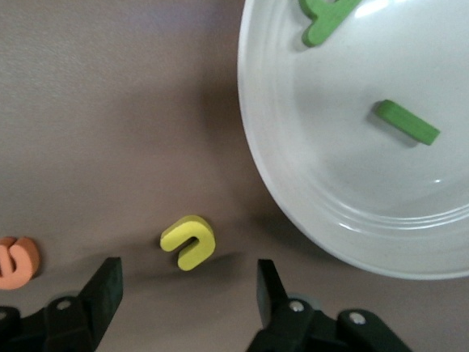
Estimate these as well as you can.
(1) What distance separates the beige plate located at 339,182 from the camera?
Solution: approximately 16 centimeters
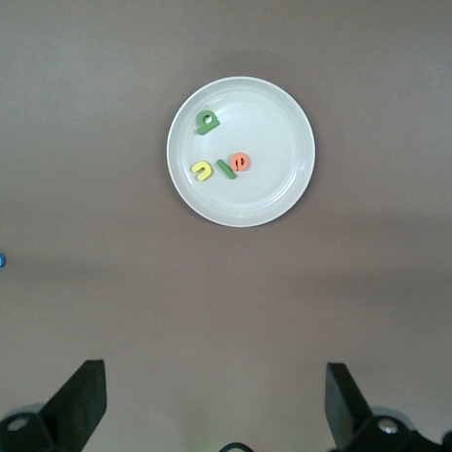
(2) What distance separates the beige plate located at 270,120 from the camera?
Solution: approximately 51 centimeters
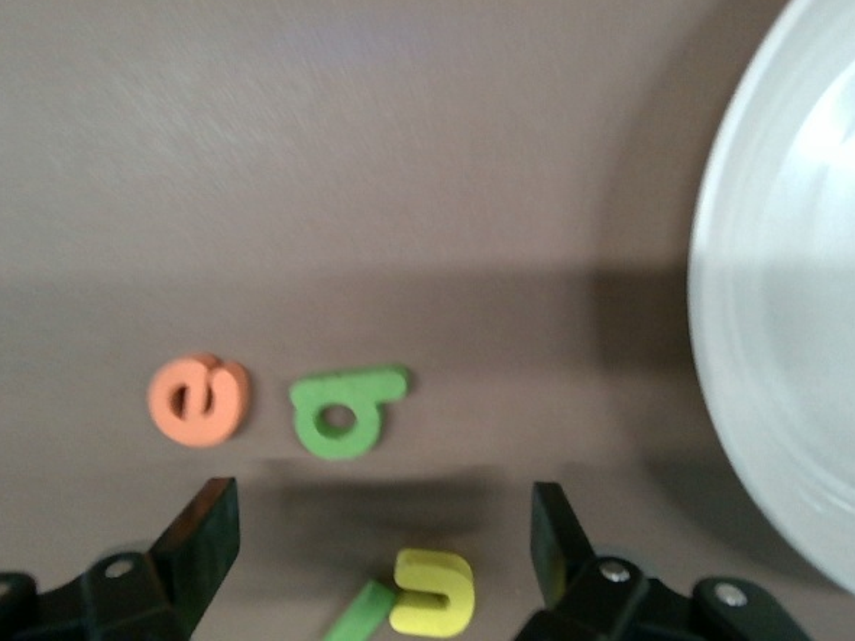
(3) What distance separates the beige plate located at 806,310 from the camera?
Solution: approximately 15 centimeters
